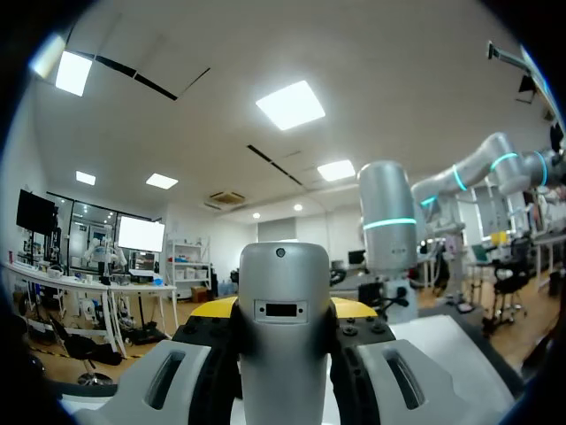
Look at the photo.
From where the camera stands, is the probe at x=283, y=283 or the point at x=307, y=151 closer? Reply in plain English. That would be the probe at x=283, y=283.
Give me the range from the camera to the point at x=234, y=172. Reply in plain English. 3.29 m or so.
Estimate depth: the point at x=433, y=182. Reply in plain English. It's about 0.55 m away.
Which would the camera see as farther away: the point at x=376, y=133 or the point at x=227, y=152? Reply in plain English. The point at x=227, y=152, I'd say.
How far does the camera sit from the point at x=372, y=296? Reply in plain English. The depth is 0.26 m.
